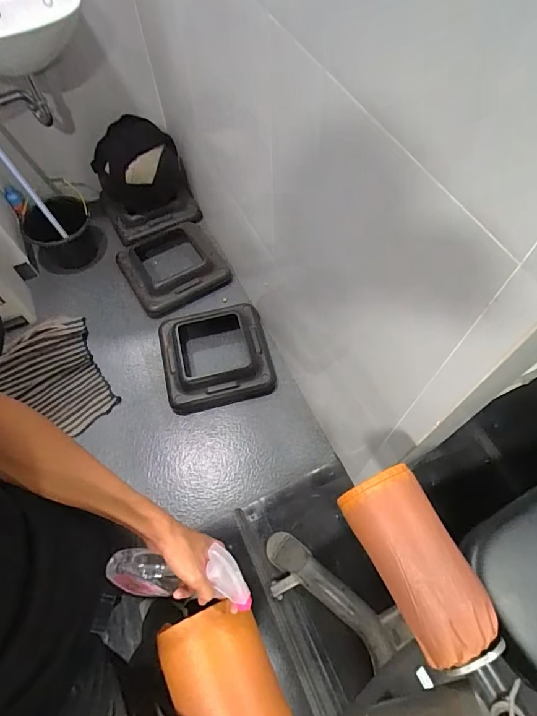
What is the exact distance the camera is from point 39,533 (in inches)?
19.95

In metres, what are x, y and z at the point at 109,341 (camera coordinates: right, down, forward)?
(-0.615, -0.062, 1.582)

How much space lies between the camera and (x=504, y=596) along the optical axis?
2.346 feet

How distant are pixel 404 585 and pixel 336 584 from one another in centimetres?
65.5

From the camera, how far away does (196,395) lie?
4.664ft

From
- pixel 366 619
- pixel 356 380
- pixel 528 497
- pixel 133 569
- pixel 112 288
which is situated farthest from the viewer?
pixel 112 288

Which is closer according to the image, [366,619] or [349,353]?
[366,619]

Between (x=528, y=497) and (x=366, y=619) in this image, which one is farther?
(x=366, y=619)

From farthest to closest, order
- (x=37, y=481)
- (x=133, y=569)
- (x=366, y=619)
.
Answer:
1. (x=366, y=619)
2. (x=133, y=569)
3. (x=37, y=481)

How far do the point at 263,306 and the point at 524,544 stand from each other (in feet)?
3.925

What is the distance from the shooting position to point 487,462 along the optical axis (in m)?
1.327

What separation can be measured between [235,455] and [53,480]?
967mm

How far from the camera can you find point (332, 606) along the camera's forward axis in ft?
3.573

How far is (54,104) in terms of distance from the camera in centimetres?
152.4

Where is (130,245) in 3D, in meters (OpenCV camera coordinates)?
(-0.598, -0.487, 1.774)

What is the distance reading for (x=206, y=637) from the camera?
505 millimetres

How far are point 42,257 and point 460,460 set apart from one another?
1.748 m

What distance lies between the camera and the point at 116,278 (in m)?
1.661

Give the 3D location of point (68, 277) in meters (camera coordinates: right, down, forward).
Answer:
(-0.820, -0.330, 1.675)

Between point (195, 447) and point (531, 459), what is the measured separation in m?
1.084

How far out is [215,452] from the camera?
137.9 centimetres

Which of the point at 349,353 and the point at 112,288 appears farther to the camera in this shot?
the point at 112,288

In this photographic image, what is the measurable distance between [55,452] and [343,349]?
3.563ft
